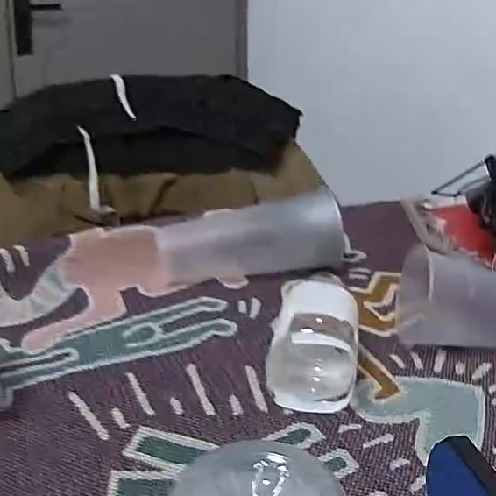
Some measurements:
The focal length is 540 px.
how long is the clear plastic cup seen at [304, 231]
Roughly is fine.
0.18 meters.
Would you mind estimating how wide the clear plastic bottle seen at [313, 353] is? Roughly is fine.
0.06 meters.
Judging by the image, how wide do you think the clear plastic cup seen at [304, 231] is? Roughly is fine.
0.07 meters.
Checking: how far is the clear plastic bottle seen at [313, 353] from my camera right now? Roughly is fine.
0.35 meters.
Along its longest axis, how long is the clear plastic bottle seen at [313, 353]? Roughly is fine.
0.10 meters.
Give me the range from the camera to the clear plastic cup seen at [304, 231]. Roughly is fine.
0.53 meters.
